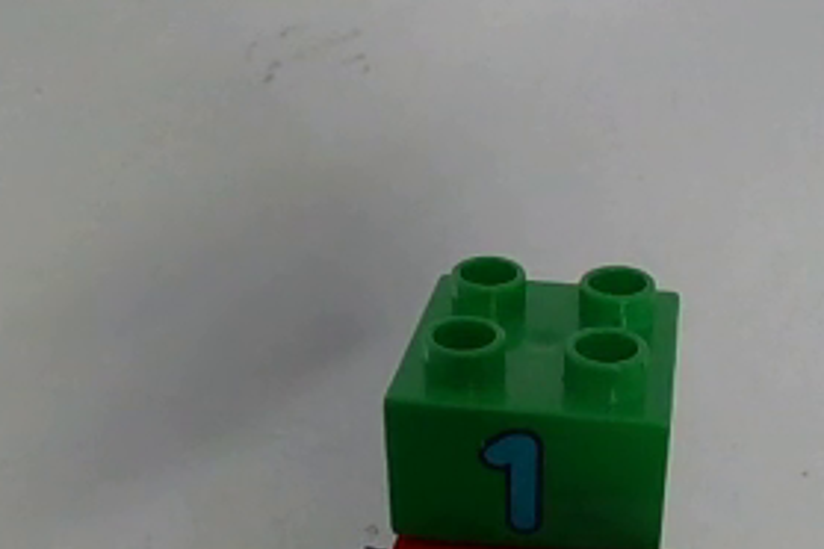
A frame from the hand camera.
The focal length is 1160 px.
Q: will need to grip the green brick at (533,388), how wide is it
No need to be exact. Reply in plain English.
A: The real-world width of the green brick at (533,388) is close to 30 millimetres.
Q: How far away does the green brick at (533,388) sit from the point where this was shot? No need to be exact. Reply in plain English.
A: In this image, the depth of the green brick at (533,388) is roughly 126 millimetres.
